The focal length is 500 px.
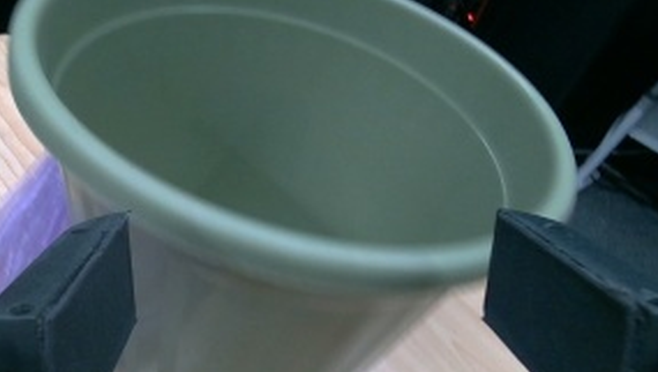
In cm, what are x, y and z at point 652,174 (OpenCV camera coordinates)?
(114.7, -3.9, 195.3)

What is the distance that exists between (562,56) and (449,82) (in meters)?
1.609

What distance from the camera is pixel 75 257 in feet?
0.247

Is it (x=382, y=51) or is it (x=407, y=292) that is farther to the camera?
(x=382, y=51)

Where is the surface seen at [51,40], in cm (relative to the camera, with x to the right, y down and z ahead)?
(-11.0, -5.8, 18.9)

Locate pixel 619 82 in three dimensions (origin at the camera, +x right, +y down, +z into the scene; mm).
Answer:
(958, -344, 1812)

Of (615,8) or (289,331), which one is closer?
(289,331)

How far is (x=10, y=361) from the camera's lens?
0.193 feet

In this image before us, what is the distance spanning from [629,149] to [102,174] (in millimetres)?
2148

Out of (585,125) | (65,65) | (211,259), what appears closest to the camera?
(211,259)

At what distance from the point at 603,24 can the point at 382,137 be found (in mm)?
1519

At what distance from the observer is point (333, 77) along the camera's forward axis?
0.281 metres

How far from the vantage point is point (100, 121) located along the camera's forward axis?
236 mm

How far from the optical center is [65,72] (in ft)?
0.675

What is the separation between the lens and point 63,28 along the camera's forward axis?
0.199 metres

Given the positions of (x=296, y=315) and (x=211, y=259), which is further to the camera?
(x=296, y=315)

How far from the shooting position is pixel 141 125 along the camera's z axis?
0.868 ft

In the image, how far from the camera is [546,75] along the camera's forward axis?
172.9cm

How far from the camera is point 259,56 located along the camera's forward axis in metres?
0.281

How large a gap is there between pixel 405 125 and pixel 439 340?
0.184 meters

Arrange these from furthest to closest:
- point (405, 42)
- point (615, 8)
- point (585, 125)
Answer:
point (585, 125)
point (615, 8)
point (405, 42)

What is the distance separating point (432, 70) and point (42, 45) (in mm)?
172
